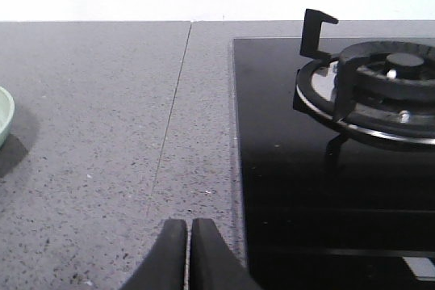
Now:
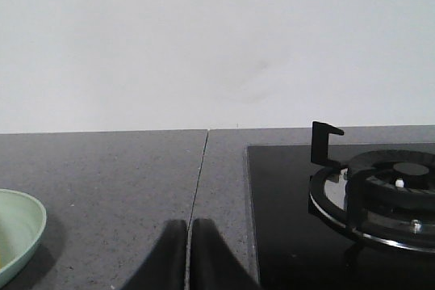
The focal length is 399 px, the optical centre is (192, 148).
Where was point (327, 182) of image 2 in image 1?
[315, 75]
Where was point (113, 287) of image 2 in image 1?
[90, 177]
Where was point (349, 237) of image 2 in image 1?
[334, 129]
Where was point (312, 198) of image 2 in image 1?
[299, 90]
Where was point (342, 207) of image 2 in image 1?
[329, 99]
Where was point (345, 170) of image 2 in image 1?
[335, 63]
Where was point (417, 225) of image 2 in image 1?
[405, 116]
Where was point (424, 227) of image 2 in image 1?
[412, 118]
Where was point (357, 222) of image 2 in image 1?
[344, 113]
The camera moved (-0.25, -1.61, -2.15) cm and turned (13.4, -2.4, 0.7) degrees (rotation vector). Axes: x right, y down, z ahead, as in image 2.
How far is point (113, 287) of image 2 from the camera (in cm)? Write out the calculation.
Match in image 1: (90, 177)
Lens distortion: small
With the camera's turn undone = (90, 177) rotated by (-13.4, 2.4, -0.7) degrees = (104, 275)
Shift in y = 275 - 287 = -12 px
Pixels from centre = 275 - 148 = 127 px
Depth = (focal length * move down - pixels from centre * move ahead) / shift = (399 * (-1.61) - 127 * (-2.15)) / (-12) = (-642.39 - (-273.05)) / (-12) = -369.34 / (-12) = 30.8 cm
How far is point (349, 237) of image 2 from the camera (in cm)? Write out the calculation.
Match in image 1: (334, 129)
Lens distortion: small
With the camera's turn undone = (334, 129) rotated by (-13.4, 2.4, -0.7) degrees = (356, 222)
Shift in y = 222 - 237 = -15 px
Pixels from centre = 222 - 148 = 74 px
Depth = (focal length * move down - pixels from centre * move ahead) / shift = (399 * (-1.61) - 74 * (-2.15)) / (-15) = (-642.39 - (-159.1)) / (-15) = -483.29 / (-15) = 32.2 cm
